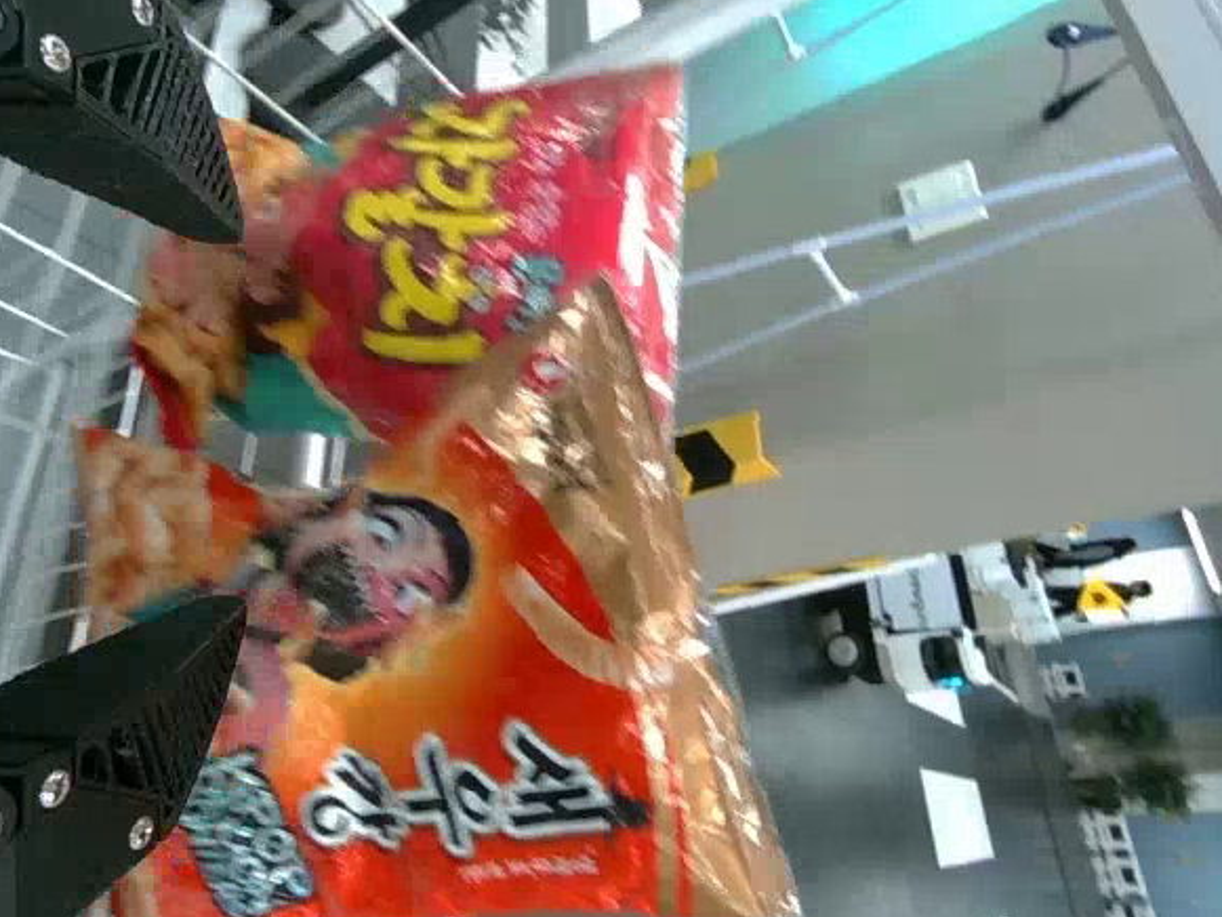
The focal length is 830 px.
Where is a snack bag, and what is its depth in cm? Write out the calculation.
Location: (476, 209)
Endpoints: (247, 260), (676, 247)
Size in pixels = √((676 - 247)² + (260 - 247)²) = 429 px
True size ≈ 15.2 cm
Distance from the camera = focal length · true size / size in pixels = 830 · 15.2 / 429 = 29.4 cm
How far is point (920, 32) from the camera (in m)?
1.53
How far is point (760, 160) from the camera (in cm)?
162.9
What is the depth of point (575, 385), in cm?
22.7
